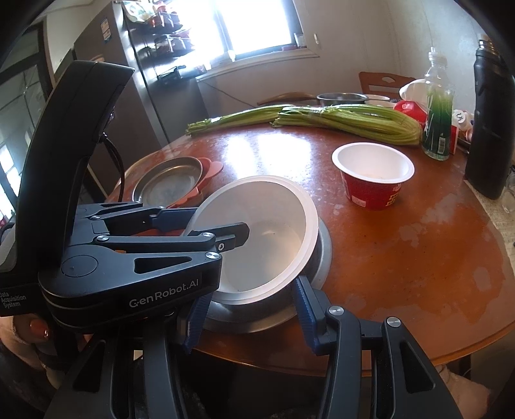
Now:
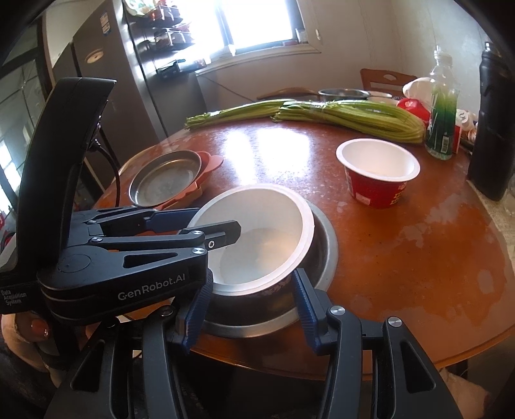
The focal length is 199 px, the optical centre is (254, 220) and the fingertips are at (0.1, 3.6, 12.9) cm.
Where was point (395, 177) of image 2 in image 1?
[389, 179]
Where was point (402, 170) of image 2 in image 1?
[397, 173]
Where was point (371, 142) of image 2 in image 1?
[366, 146]
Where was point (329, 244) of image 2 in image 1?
[323, 246]
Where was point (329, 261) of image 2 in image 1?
[323, 261]
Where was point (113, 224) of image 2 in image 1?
[118, 221]
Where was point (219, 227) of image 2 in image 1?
[228, 229]
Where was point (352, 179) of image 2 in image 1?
[348, 182]
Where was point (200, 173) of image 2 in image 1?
[201, 179]
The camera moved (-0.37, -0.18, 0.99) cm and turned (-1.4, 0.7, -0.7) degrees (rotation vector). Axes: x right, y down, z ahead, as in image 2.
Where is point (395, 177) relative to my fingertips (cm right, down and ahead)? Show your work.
In image 1: (389, 179)
Lens distortion: too large to triangulate
Depth by eye ≈ 16.1 cm
Right of the camera ≈ 14.2 cm
Down from the camera ≈ -4.3 cm
From the fingertips = (right, down, depth) - fingertips = (14.2, -4.3, 16.1) - (0.1, 3.6, 12.9) = (14.1, -7.9, 3.2) cm
Would the fingertips close on that exact spot? no
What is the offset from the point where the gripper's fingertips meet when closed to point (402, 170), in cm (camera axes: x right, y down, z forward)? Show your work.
In image 1: (397, 173)
Lens distortion: too large to triangulate
Depth by eye ≈ 20.0 cm
Right of the camera ≈ 19.3 cm
Down from the camera ≈ -6.5 cm
From the fingertips = (right, down, depth) - fingertips = (19.3, -6.5, 20.0) - (0.1, 3.6, 12.9) = (19.2, -10.1, 7.1) cm
Would the fingertips close on that exact spot? no
